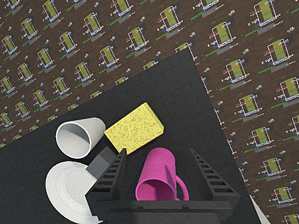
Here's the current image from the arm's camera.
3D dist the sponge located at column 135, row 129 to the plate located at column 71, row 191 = 0.299 meters
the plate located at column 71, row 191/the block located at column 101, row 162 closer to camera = the block
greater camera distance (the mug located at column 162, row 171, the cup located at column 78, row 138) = the cup
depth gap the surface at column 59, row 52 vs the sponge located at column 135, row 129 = 0.979 meters
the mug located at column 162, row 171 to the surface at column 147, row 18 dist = 1.207 meters
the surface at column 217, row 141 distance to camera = 0.278 meters
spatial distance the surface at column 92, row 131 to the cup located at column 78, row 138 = 0.071 meters
